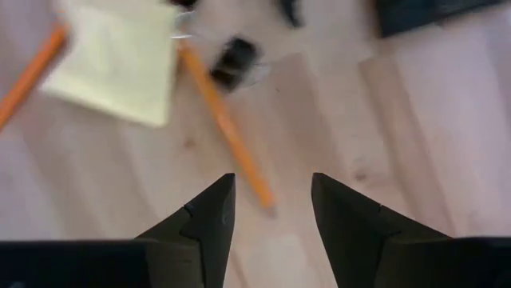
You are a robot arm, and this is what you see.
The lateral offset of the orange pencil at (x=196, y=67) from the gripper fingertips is 4.8 centimeters left.
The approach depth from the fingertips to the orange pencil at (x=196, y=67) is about 7.7 centimeters.
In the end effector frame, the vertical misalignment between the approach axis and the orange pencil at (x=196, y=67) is 4.2 centimeters up.
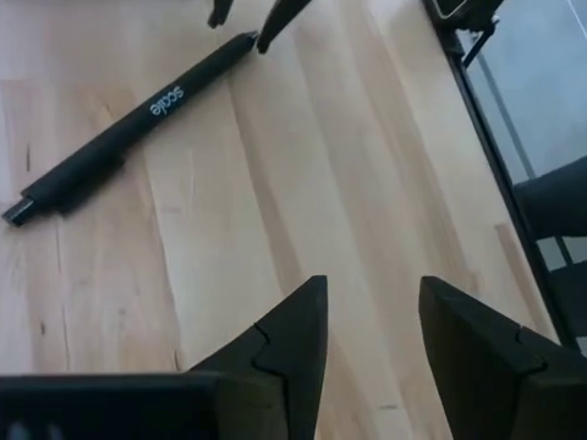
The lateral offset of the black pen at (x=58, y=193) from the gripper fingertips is 10.7 centimeters left.
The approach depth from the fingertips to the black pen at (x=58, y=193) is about 3.4 centimeters.
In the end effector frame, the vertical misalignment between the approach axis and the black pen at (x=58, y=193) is 1.9 centimeters up.
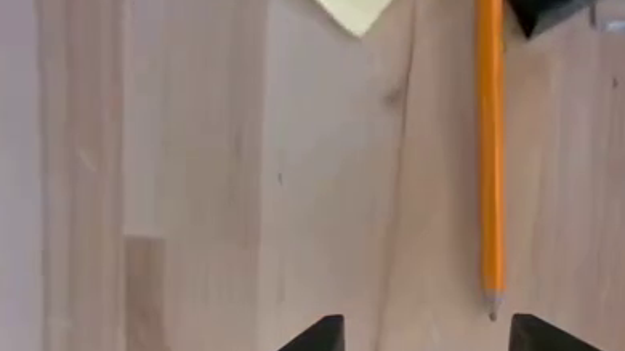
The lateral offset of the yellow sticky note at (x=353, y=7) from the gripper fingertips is 2.1 centimeters left.
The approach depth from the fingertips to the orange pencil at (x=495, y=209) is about 6.6 centimeters.
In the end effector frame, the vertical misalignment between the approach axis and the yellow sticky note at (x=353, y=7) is 7.0 centimeters up.
